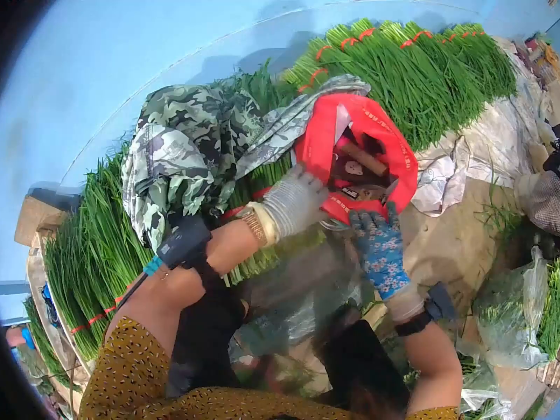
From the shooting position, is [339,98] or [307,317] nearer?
[339,98]

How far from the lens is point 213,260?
0.268 metres

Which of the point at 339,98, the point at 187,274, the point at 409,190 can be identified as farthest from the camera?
the point at 339,98

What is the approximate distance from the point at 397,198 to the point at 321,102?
0.239 meters

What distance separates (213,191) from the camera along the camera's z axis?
0.393 m

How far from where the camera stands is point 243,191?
427 millimetres

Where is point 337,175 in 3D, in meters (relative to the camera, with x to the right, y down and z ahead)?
(0.132, -0.080, 0.478)

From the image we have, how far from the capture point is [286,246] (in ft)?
2.312

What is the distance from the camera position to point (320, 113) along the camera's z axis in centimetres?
40.0

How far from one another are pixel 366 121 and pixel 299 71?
0.432m

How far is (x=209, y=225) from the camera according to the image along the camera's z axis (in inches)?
15.90

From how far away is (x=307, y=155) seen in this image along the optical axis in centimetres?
40.9

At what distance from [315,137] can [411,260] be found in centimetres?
56.8

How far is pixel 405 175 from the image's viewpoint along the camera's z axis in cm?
36.7

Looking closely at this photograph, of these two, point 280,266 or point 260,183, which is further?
point 280,266

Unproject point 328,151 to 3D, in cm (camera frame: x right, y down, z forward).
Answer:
(9.7, -12.0, 42.2)

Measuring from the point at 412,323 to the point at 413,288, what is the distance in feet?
0.194

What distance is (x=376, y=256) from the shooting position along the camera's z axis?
307mm

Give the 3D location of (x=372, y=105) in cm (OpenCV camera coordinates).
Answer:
(18.7, -22.2, 38.3)

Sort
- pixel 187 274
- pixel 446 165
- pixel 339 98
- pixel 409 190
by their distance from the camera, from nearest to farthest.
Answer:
pixel 187 274 < pixel 409 190 < pixel 339 98 < pixel 446 165

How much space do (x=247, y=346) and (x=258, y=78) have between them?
853mm

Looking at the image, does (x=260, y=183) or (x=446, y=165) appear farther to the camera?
(x=446, y=165)

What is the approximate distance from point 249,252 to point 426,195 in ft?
2.232
